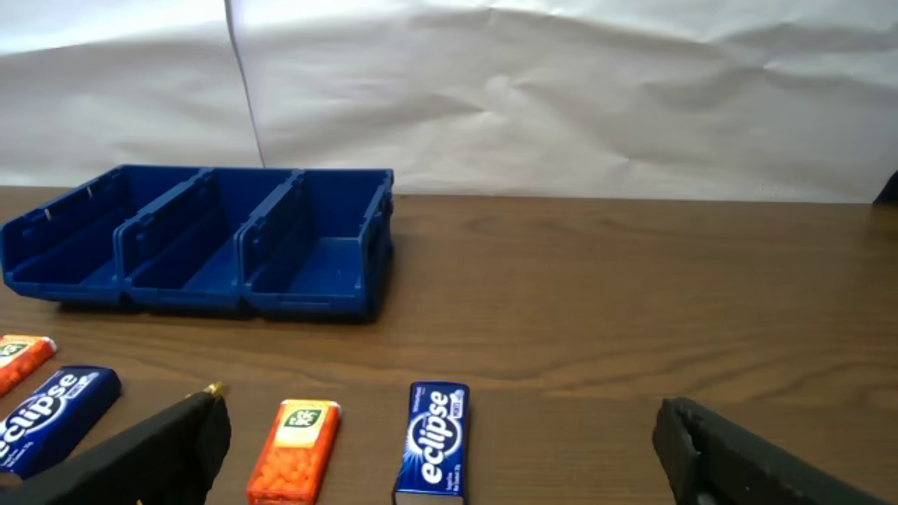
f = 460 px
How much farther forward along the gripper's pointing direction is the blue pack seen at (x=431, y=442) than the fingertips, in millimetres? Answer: 99mm
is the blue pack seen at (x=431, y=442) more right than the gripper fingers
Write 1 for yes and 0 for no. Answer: 0
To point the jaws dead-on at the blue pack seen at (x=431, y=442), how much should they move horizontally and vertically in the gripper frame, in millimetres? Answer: left by 10mm, down by 134mm
